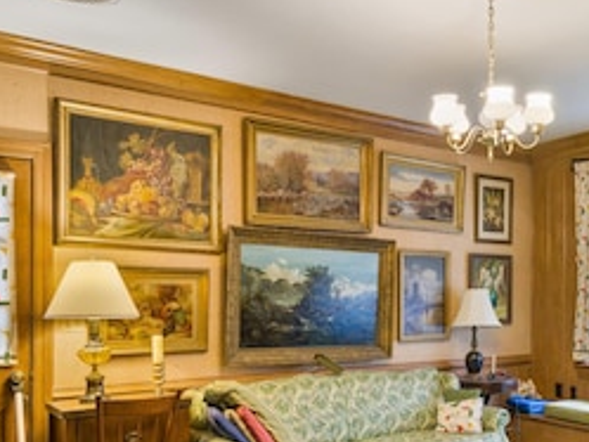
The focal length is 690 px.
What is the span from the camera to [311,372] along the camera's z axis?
5017mm

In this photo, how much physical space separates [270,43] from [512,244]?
119 inches

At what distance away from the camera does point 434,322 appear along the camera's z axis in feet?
18.3

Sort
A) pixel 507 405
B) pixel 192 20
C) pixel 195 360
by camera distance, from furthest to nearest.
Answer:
pixel 507 405
pixel 195 360
pixel 192 20

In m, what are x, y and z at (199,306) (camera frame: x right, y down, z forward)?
(-0.57, 0.57, 4.72)

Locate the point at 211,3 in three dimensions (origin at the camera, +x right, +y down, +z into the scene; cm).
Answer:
(-34, -101, 369)

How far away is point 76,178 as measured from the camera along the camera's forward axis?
14.7 feet

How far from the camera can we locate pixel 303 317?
5022 millimetres

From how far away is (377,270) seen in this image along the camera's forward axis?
209 inches

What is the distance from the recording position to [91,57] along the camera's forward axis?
4.53 metres

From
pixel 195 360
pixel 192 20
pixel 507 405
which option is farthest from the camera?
pixel 507 405

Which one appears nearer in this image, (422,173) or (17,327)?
(17,327)

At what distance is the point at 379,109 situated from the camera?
17.4 ft

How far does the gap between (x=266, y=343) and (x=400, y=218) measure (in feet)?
4.90

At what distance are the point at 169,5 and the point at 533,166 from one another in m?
3.72

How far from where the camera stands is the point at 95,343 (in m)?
4.17

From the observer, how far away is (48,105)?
4.48 m

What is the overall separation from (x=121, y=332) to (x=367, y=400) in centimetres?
164

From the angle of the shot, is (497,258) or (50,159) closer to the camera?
(50,159)

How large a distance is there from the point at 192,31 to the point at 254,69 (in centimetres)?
62

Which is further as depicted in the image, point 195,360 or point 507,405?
point 507,405

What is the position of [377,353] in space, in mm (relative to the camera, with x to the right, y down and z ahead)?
(634, 1011, 5220)

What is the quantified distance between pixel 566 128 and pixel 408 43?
7.39ft
